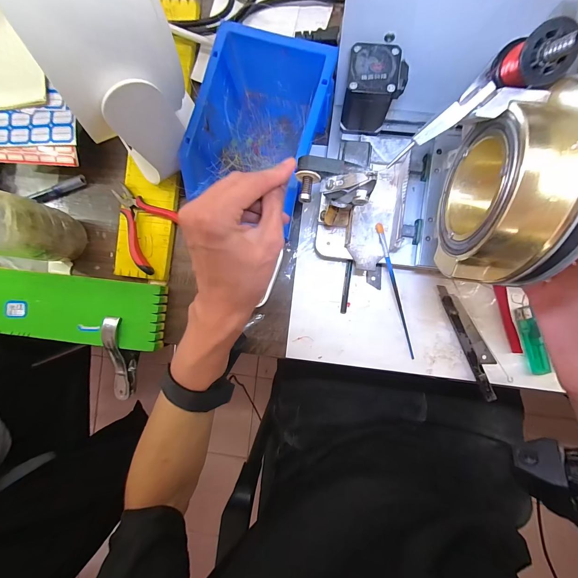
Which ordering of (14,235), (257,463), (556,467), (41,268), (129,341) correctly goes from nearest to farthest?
(556,467) < (14,235) < (129,341) < (41,268) < (257,463)

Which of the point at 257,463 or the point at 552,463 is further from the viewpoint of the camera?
the point at 257,463

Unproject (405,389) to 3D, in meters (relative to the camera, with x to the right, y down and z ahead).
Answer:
(0.182, 0.158, 0.422)

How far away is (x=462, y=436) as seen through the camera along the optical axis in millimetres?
411

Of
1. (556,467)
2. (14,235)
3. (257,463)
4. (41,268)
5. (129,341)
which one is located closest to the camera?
(556,467)

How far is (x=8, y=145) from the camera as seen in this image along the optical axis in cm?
33.4

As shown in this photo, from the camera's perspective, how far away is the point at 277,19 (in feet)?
1.153

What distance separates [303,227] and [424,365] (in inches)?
8.67

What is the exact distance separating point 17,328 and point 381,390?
50.4 centimetres

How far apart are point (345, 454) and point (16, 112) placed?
2.026 ft

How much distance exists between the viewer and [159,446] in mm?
258

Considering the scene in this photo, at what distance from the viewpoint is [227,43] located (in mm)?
282

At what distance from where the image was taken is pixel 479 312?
321 millimetres

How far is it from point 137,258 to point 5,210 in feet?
0.378

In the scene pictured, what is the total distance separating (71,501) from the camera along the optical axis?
55.0 centimetres

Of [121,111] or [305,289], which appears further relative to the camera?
[305,289]

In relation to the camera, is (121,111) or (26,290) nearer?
(121,111)

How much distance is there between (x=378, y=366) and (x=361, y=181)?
0.739ft

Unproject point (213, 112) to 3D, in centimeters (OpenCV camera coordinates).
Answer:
(-7.6, -18.1, 29.0)

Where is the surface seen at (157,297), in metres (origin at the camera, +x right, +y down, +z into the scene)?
(-0.157, 0.011, 0.334)

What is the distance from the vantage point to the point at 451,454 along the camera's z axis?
0.393 meters

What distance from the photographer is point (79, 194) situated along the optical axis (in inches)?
14.70

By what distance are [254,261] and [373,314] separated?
186 millimetres
